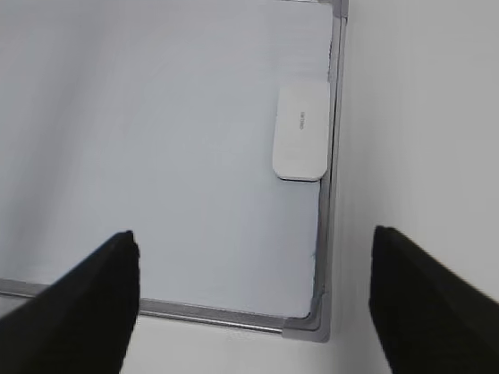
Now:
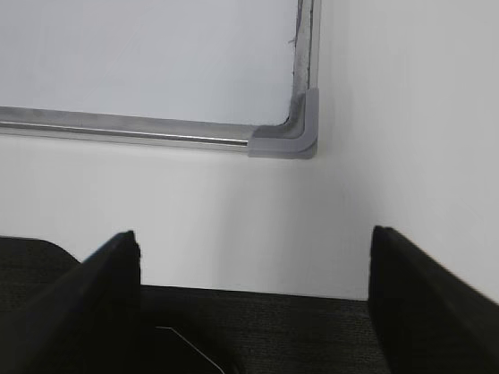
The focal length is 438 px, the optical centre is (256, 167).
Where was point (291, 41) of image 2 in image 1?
[312, 255]
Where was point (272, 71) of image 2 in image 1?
[299, 275]
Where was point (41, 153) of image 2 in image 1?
[140, 329]
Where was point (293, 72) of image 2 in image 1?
[313, 278]
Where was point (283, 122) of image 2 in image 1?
[306, 316]
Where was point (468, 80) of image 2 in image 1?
hidden
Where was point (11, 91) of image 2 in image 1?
hidden
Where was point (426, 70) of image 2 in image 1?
hidden
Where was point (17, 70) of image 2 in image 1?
hidden
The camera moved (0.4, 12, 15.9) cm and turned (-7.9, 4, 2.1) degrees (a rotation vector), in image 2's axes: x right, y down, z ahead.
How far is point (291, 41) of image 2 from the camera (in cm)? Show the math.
Same point in image 1: (312, 255)
Lens distortion: small
With the camera's turn undone = (312, 255) rotated by (7.9, -4, -2.1) degrees = (282, 192)
Parallax in y = 192 - 41 = 151 px
Pixels from centre = 192 - 167 = 25 px
Depth = (focal length * move down - pixels from centre * move ahead) / parallax = (438 * 12 - 25 * 15.9) / 151 = (5256 - 397.5) / 151 = 4858.5 / 151 = 32.2 cm
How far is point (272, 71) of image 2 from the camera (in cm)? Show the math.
Same point in image 1: (299, 275)
Lens distortion: small
With the camera's turn undone = (299, 275) rotated by (7.9, -4, -2.1) degrees = (270, 211)
Parallax in y = 211 - 71 = 140 px
Pixels from centre = 211 - 167 = 44 px
Depth = (focal length * move down - pixels from centre * move ahead) / parallax = (438 * 12 - 44 * 15.9) / 140 = (5256 - 699.6) / 140 = 4556.4 / 140 = 32.5 cm
